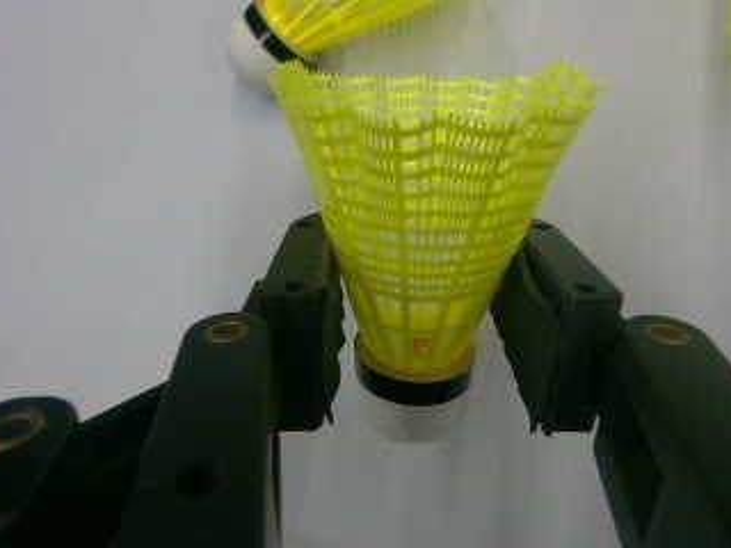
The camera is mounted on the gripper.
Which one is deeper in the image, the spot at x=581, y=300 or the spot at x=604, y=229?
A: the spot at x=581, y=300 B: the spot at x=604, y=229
B: the spot at x=604, y=229
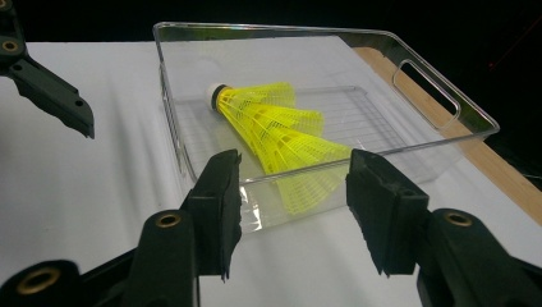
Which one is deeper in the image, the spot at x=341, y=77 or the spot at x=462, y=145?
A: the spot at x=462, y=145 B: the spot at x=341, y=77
B: the spot at x=341, y=77
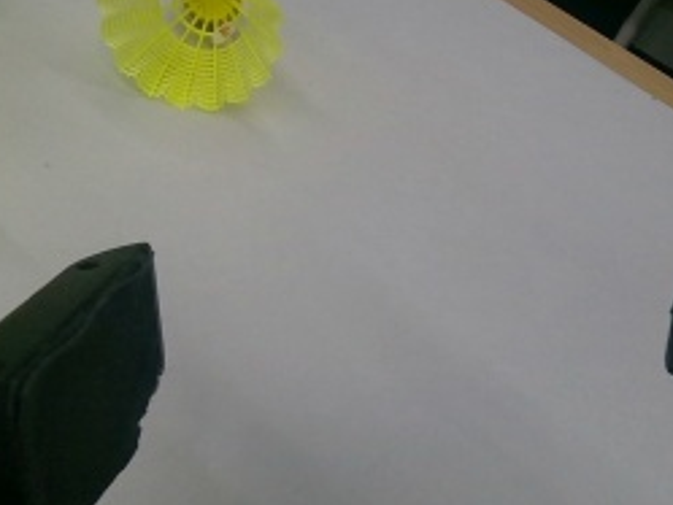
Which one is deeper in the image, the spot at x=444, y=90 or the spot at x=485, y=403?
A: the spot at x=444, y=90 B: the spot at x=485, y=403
A: the spot at x=444, y=90
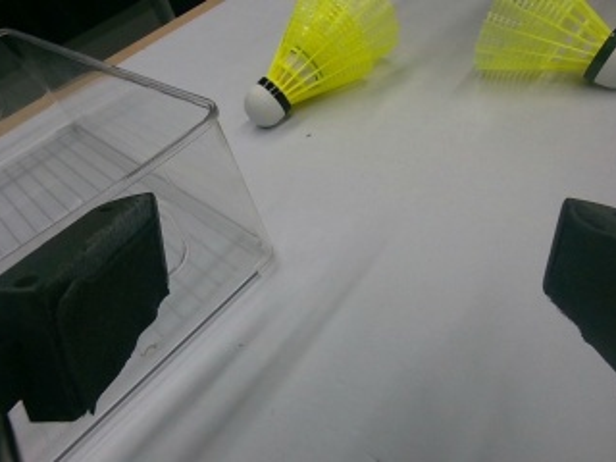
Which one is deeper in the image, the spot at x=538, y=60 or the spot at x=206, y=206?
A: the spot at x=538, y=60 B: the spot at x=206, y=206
A: the spot at x=538, y=60
